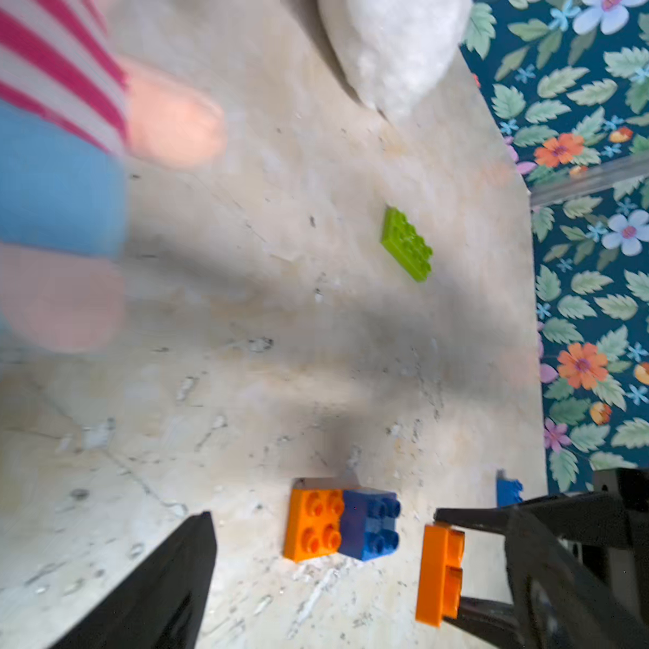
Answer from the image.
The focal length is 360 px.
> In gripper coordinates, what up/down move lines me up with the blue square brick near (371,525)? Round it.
down by 4 inches
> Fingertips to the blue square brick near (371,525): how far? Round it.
5 inches
